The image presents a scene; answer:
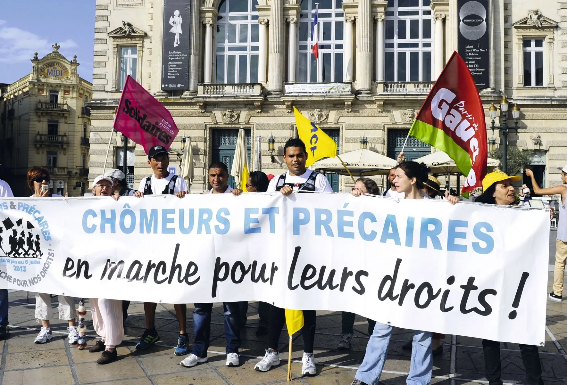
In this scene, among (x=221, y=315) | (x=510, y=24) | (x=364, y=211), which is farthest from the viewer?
(x=510, y=24)

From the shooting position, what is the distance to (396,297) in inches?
170

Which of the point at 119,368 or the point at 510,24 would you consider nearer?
the point at 119,368

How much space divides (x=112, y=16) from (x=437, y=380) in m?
26.6

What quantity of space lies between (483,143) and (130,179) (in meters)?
23.8

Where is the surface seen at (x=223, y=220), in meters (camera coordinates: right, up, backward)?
(-0.62, -0.29, -4.98)

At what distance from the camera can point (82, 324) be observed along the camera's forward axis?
17.8 feet

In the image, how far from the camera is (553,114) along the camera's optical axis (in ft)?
77.6

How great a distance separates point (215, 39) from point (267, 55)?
3.04 meters

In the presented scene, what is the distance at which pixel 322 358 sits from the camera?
5.18m

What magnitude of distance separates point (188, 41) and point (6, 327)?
69.2ft

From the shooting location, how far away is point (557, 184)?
2326cm

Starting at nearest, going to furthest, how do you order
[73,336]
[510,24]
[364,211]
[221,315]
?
[364,211], [73,336], [221,315], [510,24]

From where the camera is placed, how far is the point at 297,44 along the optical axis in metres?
25.0

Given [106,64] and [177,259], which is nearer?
[177,259]

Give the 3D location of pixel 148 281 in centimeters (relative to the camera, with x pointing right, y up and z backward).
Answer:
(-144, -96, -511)

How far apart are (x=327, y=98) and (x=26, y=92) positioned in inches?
1770

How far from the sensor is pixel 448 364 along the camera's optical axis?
511 cm

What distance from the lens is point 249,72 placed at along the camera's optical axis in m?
25.6

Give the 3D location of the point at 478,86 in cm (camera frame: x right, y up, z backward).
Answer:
(929, 506, -2326)

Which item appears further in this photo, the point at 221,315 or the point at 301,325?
the point at 221,315

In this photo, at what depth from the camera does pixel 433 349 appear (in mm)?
5325

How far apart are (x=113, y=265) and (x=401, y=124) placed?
2041 cm
